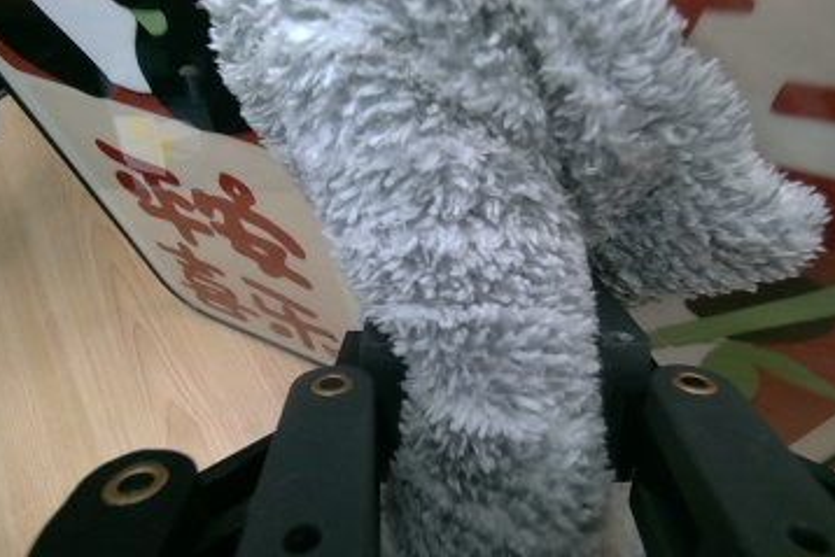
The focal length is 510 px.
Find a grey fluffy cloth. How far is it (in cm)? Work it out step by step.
Location: (509, 136)
Edge pixels: (354, 291), (752, 149)
Size in the image = √((752 − 354)² + (291 − 149)²) = 423 px
True size ≈ 6.4 cm
Distance from the camera = focal length × true size / size in the image = 510 × 6.4 / 423 = 7.7 cm
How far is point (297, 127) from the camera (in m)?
0.073
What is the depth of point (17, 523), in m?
0.274
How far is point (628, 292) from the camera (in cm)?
9.6
